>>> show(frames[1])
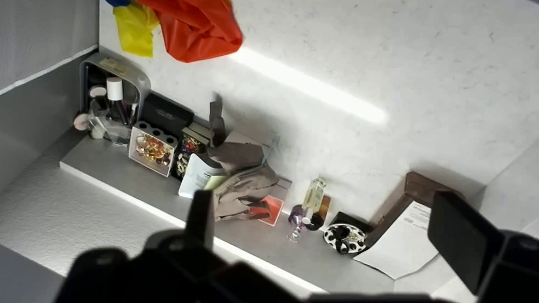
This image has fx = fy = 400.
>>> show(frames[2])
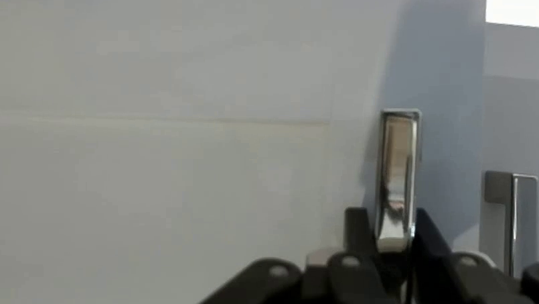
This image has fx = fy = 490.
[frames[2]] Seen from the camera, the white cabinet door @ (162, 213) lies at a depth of 25.7 centimeters.
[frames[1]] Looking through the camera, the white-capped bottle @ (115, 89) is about 85.8 centimeters away.
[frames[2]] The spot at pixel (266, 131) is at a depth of 25.4 centimeters.
